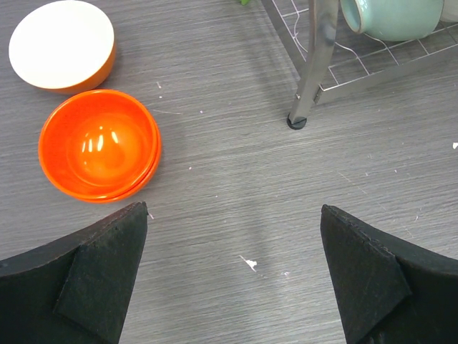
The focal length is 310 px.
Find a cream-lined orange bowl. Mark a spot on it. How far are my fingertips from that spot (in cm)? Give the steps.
Where the fingertips would meet: at (233, 211), depth: about 14.9 cm
Cream-lined orange bowl: at (62, 44), depth: about 35.1 cm
Ahead = object depth - fingertip depth = 35.1 - 14.9 = 20.2 cm
Right of the fingertips: about -19.9 cm
Down from the fingertips: about -16.6 cm
Straight-line distance = sqrt(ahead^2 + right^2 + down^2) = sqrt(20.2^2 + (-19.9)^2 + (-16.6)^2) = 32.9 cm
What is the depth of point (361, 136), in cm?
36.8
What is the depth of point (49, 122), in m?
0.295
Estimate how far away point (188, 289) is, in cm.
32.3
